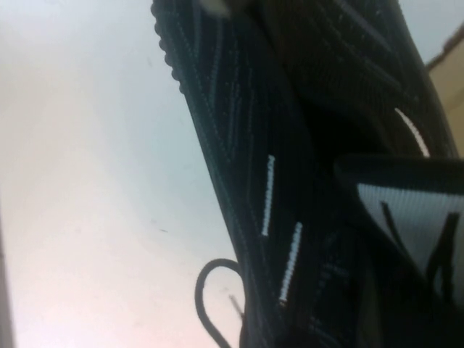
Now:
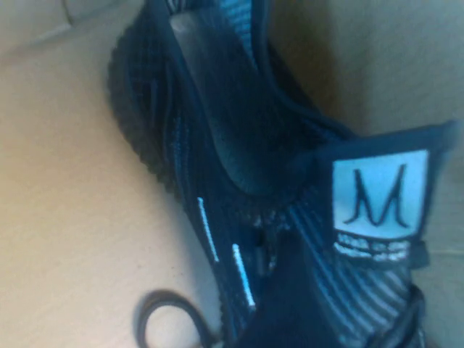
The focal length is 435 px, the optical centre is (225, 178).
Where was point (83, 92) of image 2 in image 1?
out of view
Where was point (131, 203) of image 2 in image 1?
out of view
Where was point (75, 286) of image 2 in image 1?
out of view
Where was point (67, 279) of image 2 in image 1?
out of view
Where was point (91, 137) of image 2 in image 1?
out of view
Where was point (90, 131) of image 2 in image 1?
out of view
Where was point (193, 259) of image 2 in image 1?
out of view
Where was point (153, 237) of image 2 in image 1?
out of view
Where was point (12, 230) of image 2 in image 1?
out of view
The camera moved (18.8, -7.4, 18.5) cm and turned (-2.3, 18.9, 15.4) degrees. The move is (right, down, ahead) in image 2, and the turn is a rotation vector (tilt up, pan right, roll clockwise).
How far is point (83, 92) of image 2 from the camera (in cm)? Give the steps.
Match in image 1: out of view, so can't triangulate
Depth by eye ~ 21.9 cm
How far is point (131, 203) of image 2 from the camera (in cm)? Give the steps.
Match in image 1: out of view, so can't triangulate
Depth by eye ~ 22.0 cm
